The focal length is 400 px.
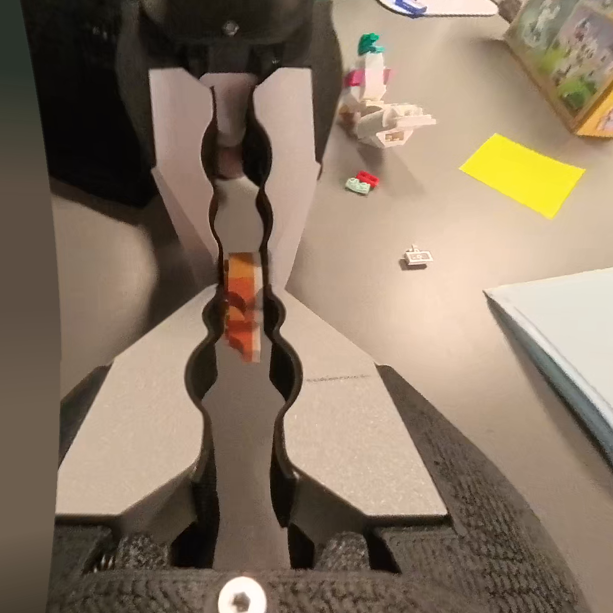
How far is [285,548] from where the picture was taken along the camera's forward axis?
0.521 feet

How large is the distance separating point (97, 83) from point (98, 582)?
0.28 metres

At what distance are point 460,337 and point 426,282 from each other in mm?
41

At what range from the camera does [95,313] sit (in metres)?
0.20

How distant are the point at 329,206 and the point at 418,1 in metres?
0.43

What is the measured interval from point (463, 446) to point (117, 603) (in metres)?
0.06

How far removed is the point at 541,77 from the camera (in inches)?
18.48

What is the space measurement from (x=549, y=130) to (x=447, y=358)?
303mm

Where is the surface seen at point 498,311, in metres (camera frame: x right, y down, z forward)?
(0.113, 0.004, 0.266)

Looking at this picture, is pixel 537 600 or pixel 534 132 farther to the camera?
pixel 534 132

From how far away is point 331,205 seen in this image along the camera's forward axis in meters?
0.29

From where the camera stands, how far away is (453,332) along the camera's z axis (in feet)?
0.81

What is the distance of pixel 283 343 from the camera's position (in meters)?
0.10

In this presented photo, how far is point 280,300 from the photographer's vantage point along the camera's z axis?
12.2 cm

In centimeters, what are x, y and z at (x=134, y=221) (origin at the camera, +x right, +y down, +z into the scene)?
(-11.0, -5.3, 24.2)

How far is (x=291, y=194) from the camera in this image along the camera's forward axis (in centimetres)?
16.6

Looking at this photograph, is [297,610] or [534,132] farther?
[534,132]

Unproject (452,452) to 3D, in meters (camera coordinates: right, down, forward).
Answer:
(0.026, 0.027, 0.078)

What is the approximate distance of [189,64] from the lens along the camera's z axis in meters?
0.17
